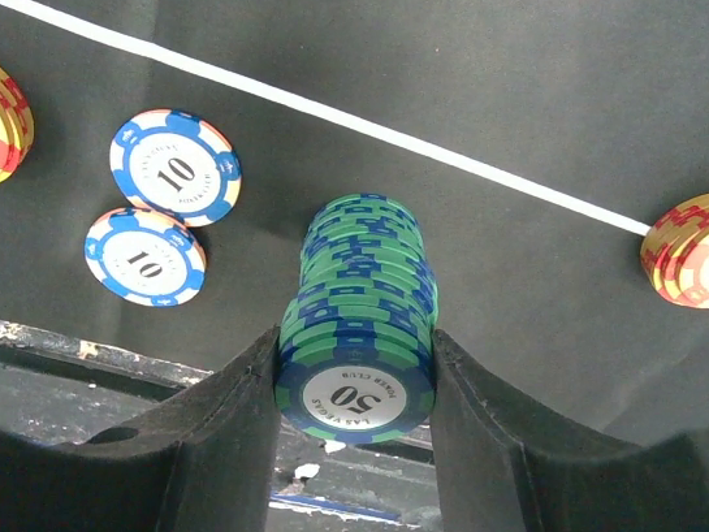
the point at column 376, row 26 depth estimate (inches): 5.3
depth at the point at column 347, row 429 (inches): 5.3
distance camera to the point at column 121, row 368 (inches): 9.8
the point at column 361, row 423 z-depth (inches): 5.2
